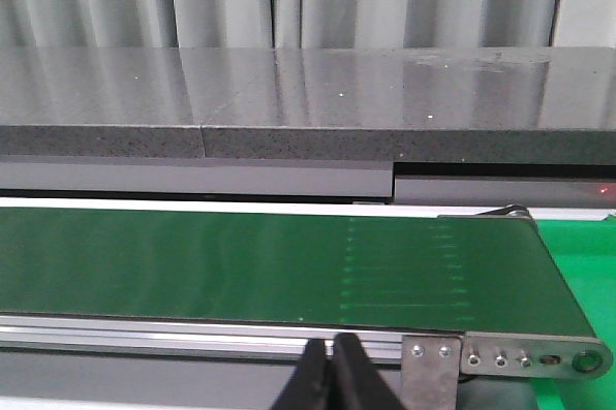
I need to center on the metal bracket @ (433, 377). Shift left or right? right
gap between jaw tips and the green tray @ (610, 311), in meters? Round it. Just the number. 0.37
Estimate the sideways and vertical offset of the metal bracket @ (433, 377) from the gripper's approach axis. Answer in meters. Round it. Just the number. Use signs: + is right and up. 0.06, -0.11
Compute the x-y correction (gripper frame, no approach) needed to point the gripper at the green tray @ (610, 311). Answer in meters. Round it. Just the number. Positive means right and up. 0.22, -0.13
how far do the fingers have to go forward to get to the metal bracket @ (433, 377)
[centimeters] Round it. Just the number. 16
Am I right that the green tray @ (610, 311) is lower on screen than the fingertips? no
